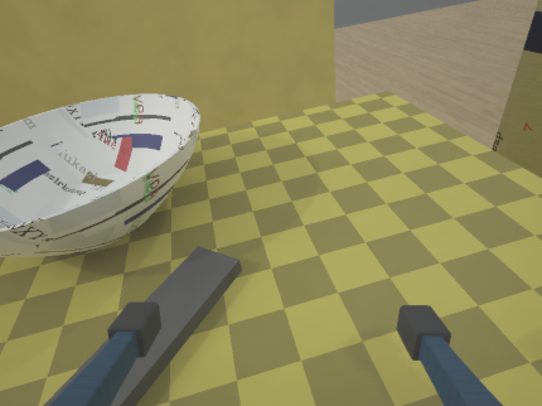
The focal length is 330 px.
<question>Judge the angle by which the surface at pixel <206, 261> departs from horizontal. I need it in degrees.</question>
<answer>0</answer>
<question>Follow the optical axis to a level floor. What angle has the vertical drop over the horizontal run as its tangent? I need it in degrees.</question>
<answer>36</answer>
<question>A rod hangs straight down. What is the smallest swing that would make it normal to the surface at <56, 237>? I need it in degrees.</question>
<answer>55</answer>
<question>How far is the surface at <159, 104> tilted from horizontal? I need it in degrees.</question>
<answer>67</answer>
